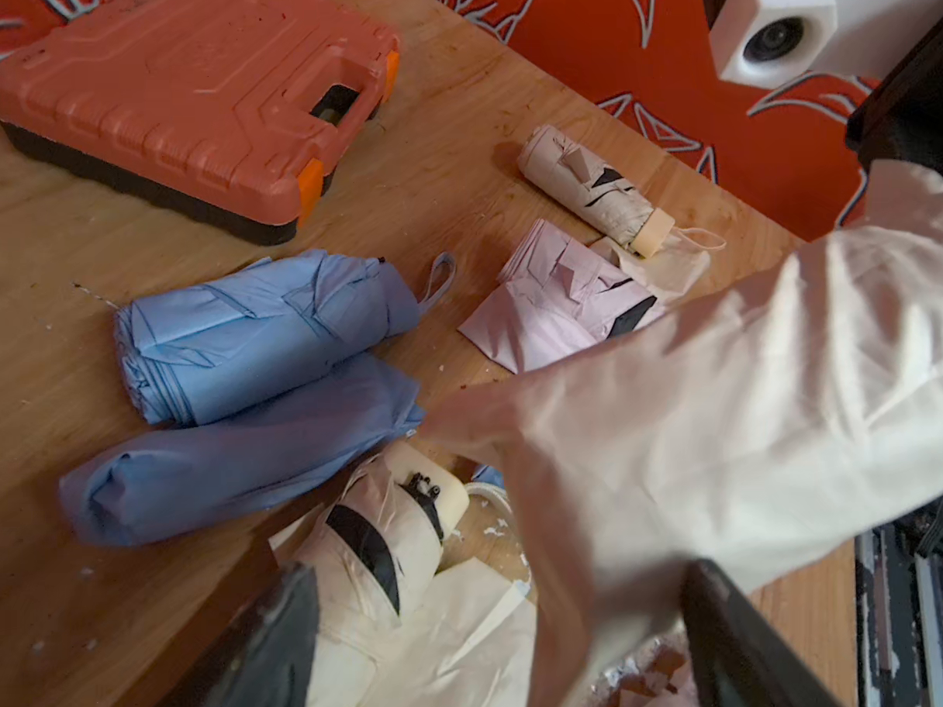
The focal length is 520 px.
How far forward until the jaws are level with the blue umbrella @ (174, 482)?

9.4 cm ahead.

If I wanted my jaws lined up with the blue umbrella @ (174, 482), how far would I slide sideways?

Something like 13.2 cm left.

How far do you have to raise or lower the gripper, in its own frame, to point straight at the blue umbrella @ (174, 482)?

It's 7.2 cm down in the gripper's frame.

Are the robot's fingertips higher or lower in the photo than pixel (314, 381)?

The robot's fingertips are lower in the photo.

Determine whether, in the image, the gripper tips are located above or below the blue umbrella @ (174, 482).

In the image, the gripper tips are below the blue umbrella @ (174, 482).

